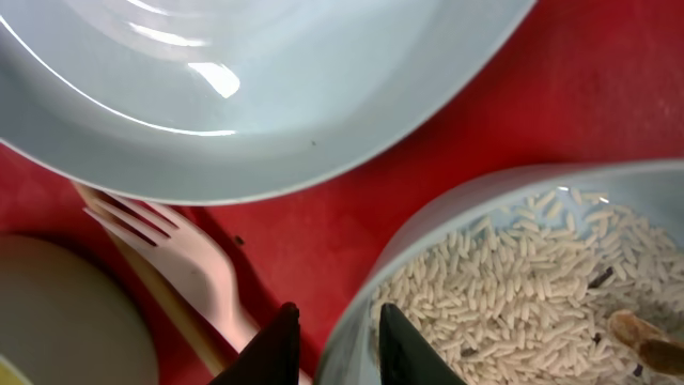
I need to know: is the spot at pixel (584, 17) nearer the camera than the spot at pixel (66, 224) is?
yes
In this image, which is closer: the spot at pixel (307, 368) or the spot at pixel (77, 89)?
the spot at pixel (77, 89)
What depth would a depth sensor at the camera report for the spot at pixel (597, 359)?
4.2 inches
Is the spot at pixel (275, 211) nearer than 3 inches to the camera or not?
no
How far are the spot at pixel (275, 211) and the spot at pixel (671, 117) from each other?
4.5 inches
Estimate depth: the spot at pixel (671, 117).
3.6 inches
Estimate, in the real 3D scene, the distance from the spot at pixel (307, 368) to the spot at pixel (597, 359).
3.8 inches
